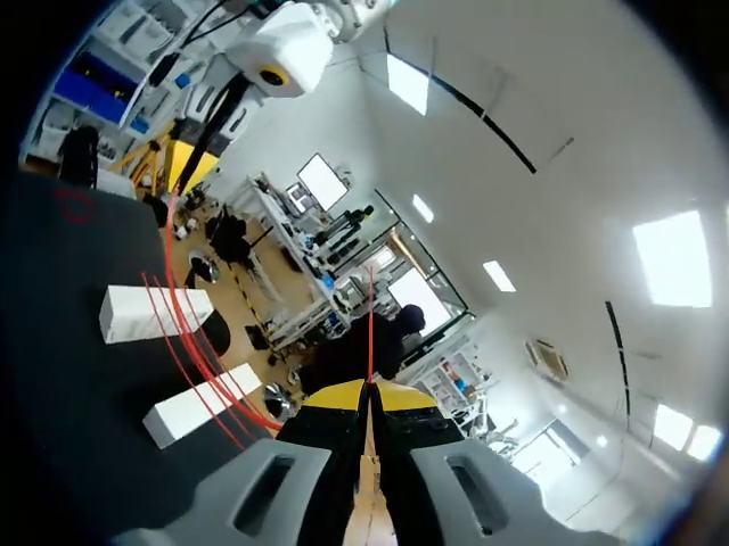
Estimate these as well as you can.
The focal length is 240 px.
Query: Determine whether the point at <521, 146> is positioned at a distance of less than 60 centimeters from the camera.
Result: Nope.
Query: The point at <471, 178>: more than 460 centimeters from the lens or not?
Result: Nope.
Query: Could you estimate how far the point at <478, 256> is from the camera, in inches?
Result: ~146.6 inches.
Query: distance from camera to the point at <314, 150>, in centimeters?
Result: ~335.7 centimeters.
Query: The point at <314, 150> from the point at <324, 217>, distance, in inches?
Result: ~76.8 inches.
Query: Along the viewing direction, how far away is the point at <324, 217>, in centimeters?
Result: ~518.1 centimeters.
